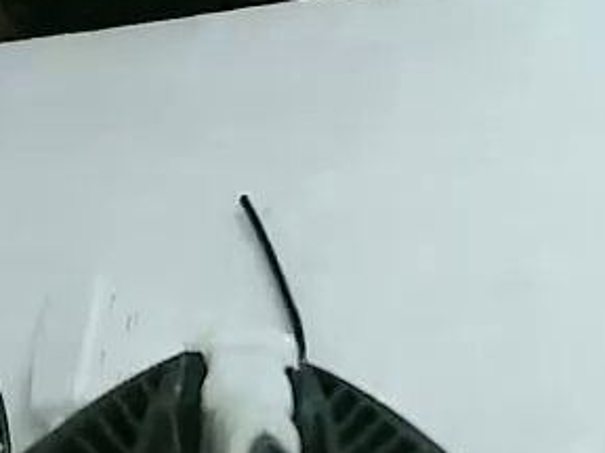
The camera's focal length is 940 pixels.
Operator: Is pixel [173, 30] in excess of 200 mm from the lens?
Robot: yes
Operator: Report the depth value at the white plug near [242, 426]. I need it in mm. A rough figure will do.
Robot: 118 mm
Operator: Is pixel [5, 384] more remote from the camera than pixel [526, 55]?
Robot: no
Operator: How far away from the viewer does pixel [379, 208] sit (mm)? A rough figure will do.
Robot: 336 mm
